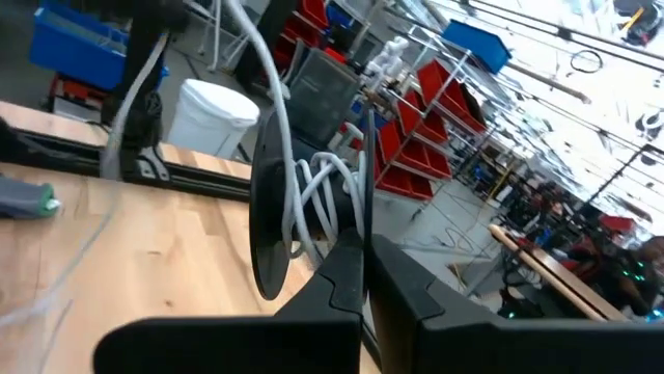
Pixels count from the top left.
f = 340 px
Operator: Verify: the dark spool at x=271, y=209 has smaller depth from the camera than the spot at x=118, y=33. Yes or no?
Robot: Yes.
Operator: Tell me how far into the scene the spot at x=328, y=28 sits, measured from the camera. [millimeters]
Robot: The distance between the lens and the spot at x=328, y=28 is 4472 mm.
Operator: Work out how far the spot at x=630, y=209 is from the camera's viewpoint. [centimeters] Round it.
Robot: The estimated depth of the spot at x=630, y=209 from the camera is 364 cm.
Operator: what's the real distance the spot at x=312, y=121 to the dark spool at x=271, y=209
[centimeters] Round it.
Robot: The distance of the spot at x=312, y=121 from the dark spool at x=271, y=209 is about 242 cm.
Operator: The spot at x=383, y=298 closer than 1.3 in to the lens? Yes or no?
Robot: No.
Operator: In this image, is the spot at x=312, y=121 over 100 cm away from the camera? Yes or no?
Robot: Yes.
